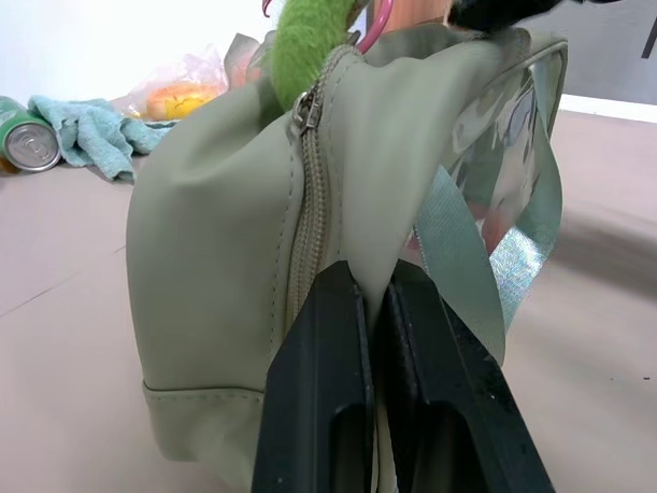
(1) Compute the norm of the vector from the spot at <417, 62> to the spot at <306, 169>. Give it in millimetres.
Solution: 43 millimeters
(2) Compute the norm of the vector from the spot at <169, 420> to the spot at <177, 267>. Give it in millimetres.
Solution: 57 millimeters
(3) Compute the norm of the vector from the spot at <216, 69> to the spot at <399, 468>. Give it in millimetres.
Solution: 627 millimeters
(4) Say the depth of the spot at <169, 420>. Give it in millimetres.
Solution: 138 millimeters
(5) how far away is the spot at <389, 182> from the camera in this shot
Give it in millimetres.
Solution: 86 millimeters
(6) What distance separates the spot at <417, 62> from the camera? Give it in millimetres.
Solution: 112 millimeters
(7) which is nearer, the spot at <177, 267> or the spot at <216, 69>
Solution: The spot at <177, 267>
